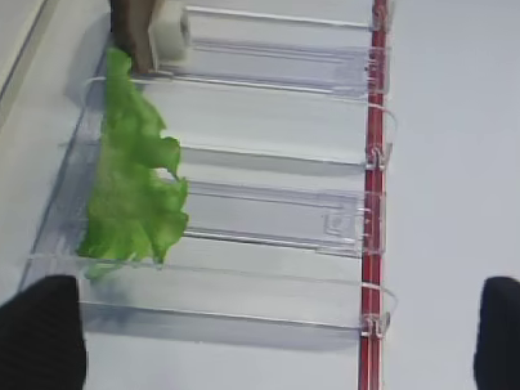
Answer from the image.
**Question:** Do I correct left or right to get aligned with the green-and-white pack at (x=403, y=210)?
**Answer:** not found

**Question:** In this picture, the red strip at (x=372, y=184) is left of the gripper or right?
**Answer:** right

